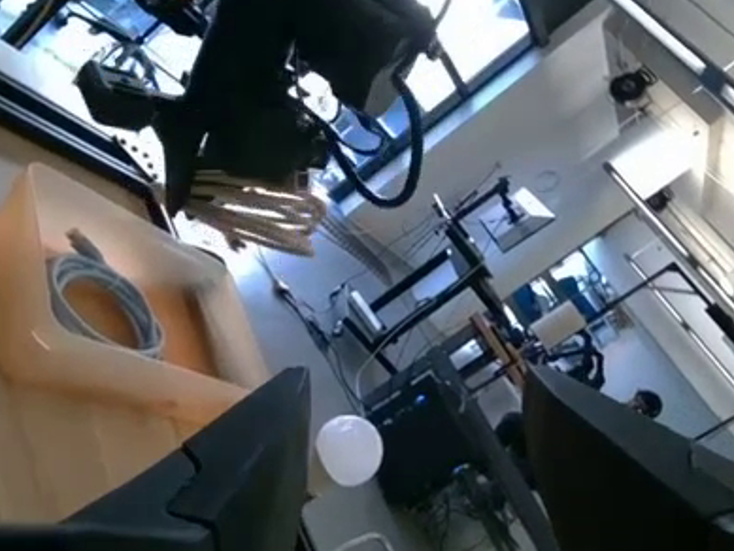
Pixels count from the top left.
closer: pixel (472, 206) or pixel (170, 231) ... pixel (170, 231)
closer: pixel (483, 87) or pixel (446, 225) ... pixel (446, 225)
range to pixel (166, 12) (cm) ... 318
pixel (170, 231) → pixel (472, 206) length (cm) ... 307
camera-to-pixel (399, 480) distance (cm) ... 298
